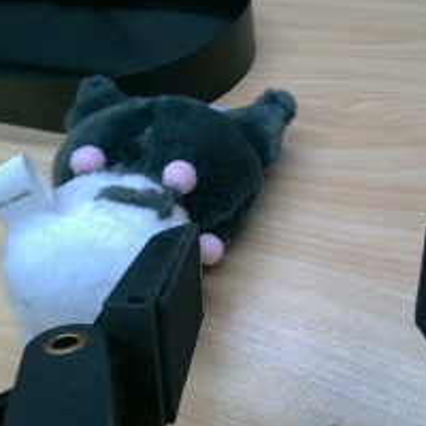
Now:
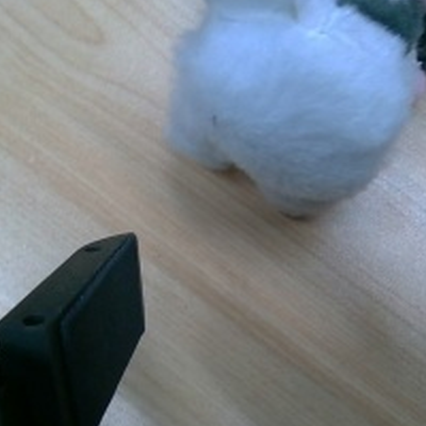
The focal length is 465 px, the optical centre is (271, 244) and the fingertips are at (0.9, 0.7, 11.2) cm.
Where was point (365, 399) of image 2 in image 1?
out of view
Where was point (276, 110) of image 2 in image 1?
[58, 275]
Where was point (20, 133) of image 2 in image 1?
out of view
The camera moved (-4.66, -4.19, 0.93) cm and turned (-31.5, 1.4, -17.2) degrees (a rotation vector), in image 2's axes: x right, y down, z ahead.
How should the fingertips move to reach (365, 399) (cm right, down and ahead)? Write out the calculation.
Same point in image 1: out of view, so can't triangulate
Depth ≈ 12.3 cm
Right of the camera = (x - centre x) × depth / focal length = (365 - 271) × 12.3 / 465 = 2.5 cm
Down from the camera = (y - centre y) × depth / focal length = (399 - 244) × 12.3 / 465 = 4.1 cm
From the fingertips = (right, down, depth) - fingertips = (2.5, 4.1, 12.3) - (0.9, 0.7, 11.2) = (1.6, 3.4, 1.1) cm
Is that point where the fingertips would close? no
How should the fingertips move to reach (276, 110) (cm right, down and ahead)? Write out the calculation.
Same point in image 1: (58, 275)
Lens distortion: small
With the camera's turn undone = (58, 275) rotated by (31.5, -1.4, 17.2) degrees = (50, -82)
Disparity in x = 50 - 276 = -226 px
Pixels from centre = 50 - 271 = -221 px
Depth = (focal length × move right - pixels from centre × move ahead) / disparity = (465 × (-4.66) - (-221) × 0.93) / (-226) = (-2166.9 - (-205.53)) / (-226) = -1961.37 / (-226) = 8.7 cm
Right of the camera = (x - centre x) × depth / focal length = (276 - 271) × 8.7 / 465 = 0.1 cm
Down from the camera = (y - centre y) × depth / focal length = (110 - 244) × 8.7 / 465 = -2.5 cm
From the fingertips = (right, down, depth) - fingertips = (0.1, -2.5, 8.7) - (0.9, 0.7, 11.2) = (-0.8, -3.2, -2.5) cm
Is that point where the fingertips would close? no
